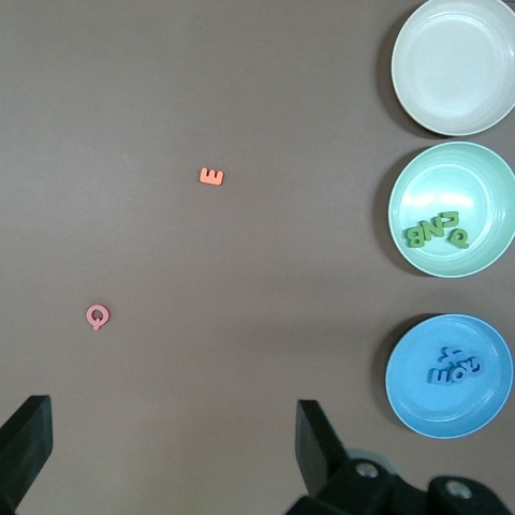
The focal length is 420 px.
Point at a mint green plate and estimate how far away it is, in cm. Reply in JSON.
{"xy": [460, 177], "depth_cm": 61.8}
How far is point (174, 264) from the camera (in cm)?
62.8
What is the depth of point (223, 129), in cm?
60.9
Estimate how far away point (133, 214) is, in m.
0.619
